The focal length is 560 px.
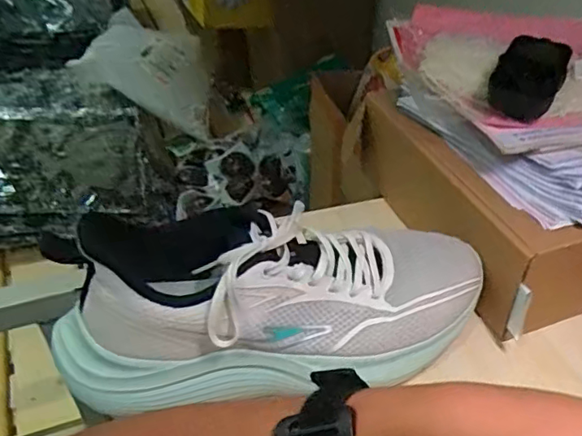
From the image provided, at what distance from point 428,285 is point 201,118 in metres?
0.93

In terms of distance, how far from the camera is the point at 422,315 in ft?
1.20

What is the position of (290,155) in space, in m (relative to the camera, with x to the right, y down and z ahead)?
(0.004, -0.113, 1.089)

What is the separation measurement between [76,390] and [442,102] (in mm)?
338

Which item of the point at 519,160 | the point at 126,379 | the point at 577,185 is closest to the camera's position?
the point at 126,379

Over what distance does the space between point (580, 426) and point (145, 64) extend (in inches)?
48.22

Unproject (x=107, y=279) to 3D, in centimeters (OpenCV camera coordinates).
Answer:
(-9.8, 3.5, 32.4)

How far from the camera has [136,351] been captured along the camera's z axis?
33.6 cm

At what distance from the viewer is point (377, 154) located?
1.921ft

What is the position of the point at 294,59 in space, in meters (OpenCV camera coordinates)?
(0.017, -0.389, 1.479)

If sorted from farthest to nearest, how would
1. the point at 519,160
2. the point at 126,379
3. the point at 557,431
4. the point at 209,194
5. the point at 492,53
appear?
the point at 209,194 > the point at 492,53 > the point at 519,160 > the point at 126,379 > the point at 557,431

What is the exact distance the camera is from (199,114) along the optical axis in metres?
1.23

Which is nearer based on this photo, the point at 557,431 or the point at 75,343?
the point at 557,431

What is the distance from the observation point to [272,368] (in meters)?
0.35

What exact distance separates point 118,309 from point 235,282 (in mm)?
66

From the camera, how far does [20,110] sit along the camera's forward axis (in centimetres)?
120.5

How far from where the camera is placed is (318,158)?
1.04 meters

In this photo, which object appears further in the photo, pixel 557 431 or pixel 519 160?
pixel 519 160

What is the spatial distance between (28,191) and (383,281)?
0.79 meters

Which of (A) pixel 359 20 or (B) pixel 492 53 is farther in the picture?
(A) pixel 359 20

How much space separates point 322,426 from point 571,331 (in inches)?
11.16

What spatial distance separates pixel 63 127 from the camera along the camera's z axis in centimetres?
118.0

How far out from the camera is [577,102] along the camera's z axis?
45.1 cm
